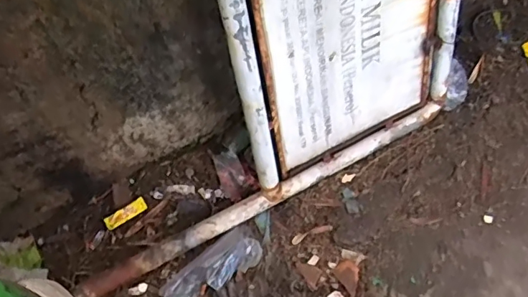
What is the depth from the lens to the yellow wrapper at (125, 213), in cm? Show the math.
Edge pixels: (105, 226), (145, 201)
Actual size across the view ≈ 13.6 cm
Size in the image = √((145 - 105)² + (226 - 201)²) = 47 px
Focal length ≈ 510 px
Distance from the camera = focal length × actual size / size in the image = 510 × 13.6 / 47 = 147.6 cm
